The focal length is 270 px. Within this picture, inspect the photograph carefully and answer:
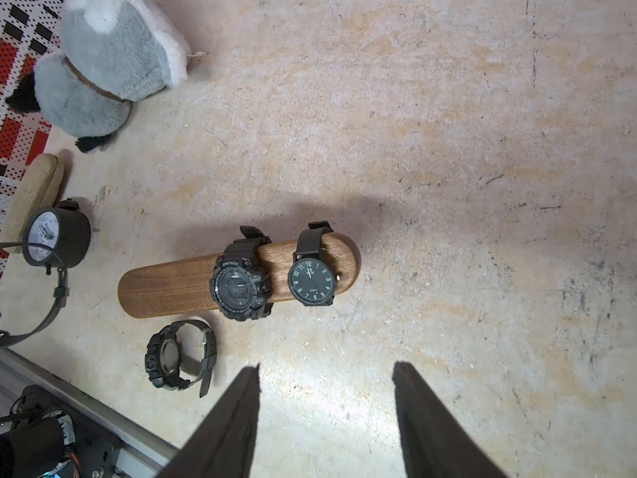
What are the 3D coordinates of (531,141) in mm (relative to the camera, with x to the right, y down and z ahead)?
(216, -92, 265)

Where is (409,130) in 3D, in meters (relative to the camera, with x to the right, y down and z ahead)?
(0.105, -0.116, 0.304)

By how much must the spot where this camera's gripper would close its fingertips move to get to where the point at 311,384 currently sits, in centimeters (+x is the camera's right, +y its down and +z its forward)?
(-0.9, 9.9, 20.0)

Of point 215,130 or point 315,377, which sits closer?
point 315,377

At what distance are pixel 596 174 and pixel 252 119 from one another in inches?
15.29

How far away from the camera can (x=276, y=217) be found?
33.9cm

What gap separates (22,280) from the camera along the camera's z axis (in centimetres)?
46.8

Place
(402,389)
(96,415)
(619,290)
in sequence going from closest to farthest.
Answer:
1. (402,389)
2. (619,290)
3. (96,415)

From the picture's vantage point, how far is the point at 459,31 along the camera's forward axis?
0.994 ft

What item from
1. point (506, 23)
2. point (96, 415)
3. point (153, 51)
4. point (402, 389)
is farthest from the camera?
point (96, 415)

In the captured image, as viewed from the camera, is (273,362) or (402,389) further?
(273,362)

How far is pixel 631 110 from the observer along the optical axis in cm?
24.3

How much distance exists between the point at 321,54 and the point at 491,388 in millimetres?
405

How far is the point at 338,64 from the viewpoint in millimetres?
344

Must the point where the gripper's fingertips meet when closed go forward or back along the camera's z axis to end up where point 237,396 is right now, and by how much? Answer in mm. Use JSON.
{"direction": "back", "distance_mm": 18}

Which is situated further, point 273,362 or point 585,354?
point 273,362

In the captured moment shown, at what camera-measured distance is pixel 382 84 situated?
32.1 centimetres

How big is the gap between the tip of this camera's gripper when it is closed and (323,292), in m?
0.121

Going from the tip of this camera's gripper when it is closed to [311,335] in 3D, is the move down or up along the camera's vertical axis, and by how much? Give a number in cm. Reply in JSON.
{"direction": "down", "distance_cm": 5.3}

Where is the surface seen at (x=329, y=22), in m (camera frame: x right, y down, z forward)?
(0.016, -0.272, 0.357)

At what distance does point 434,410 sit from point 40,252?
55.6 cm

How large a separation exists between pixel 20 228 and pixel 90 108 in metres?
0.219

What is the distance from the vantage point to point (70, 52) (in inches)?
13.82

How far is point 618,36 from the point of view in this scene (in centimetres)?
25.5

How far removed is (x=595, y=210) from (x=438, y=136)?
0.156 meters

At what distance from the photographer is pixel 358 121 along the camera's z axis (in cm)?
32.4

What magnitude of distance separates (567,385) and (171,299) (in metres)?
0.370
